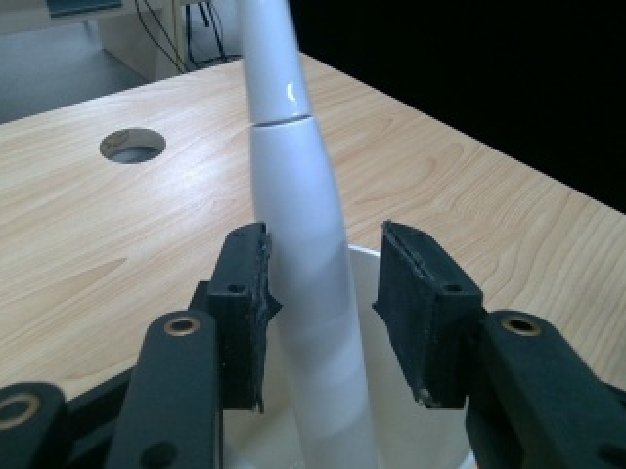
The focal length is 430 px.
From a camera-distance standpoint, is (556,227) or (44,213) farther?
(556,227)

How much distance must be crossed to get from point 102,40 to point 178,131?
1.945 metres

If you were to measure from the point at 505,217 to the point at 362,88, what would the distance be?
20.1cm

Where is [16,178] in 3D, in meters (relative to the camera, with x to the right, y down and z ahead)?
(-0.204, -0.039, 0.276)

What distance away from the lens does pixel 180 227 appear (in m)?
0.262

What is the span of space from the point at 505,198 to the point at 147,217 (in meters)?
0.260

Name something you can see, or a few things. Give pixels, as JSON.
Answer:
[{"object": "white toothbrush", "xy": [296, 225]}]

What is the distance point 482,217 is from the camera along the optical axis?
311mm

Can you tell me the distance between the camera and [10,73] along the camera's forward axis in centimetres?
165.2

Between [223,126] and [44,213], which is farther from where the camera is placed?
[223,126]

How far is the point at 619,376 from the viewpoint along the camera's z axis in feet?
0.763

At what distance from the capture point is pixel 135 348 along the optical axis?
0.658 feet

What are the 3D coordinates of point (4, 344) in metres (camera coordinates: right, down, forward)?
(-0.148, 0.053, 0.192)

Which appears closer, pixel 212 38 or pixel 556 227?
pixel 556 227

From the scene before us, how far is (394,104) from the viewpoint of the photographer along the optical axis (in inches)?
16.44

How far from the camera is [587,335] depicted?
0.249 m

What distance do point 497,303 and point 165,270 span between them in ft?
0.635

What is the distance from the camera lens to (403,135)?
1.240 feet
